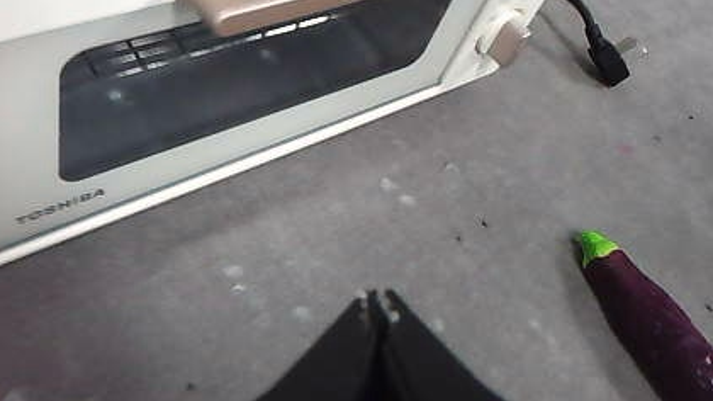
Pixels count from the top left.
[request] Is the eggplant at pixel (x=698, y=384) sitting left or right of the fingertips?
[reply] Right
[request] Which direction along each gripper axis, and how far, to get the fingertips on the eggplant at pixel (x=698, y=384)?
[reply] Right 0.185 meters; down 0.208 meters; forward 0.271 meters
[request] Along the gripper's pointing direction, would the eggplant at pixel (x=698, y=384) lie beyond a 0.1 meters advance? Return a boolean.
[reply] True
